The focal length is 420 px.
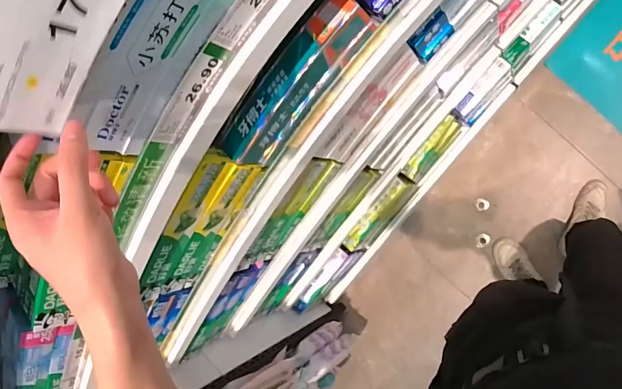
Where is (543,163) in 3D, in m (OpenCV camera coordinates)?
(0.727, -0.117, 1.187)

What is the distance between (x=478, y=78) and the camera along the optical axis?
97.8 cm

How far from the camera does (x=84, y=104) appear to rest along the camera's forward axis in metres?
0.28

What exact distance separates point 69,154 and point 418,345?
1.42 m

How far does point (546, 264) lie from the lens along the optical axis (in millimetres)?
1185

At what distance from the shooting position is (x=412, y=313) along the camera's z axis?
140.2cm

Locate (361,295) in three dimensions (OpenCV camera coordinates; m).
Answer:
(0.174, 0.353, 1.438)

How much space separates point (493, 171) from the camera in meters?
1.25

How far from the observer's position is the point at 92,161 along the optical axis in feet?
0.83

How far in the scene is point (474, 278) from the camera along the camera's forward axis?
1293 millimetres

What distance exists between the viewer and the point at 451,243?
1305 mm

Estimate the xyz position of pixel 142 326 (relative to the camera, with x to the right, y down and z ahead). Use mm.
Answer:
(-111, 78, 243)

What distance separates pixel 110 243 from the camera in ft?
0.71
